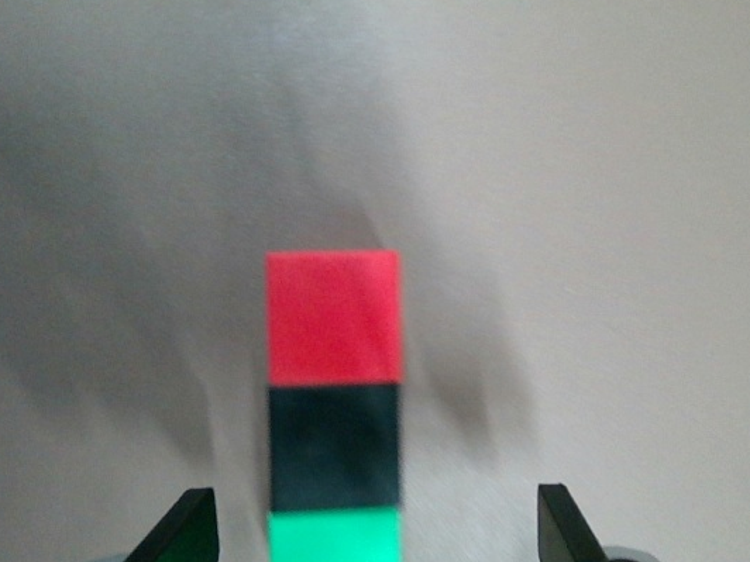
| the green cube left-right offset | 9 millimeters left |
